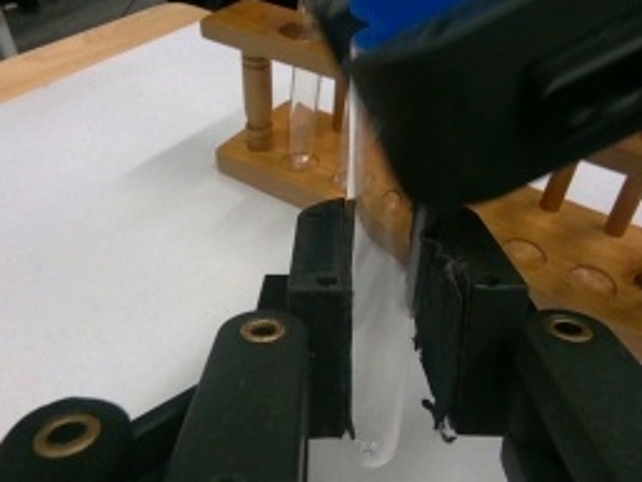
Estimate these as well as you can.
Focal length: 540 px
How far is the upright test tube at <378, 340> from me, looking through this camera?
3.5 inches
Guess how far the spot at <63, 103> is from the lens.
13.7 inches
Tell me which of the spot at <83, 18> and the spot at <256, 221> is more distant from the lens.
the spot at <83, 18>
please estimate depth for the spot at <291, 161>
11.0 inches
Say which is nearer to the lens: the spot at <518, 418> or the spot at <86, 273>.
the spot at <518, 418>
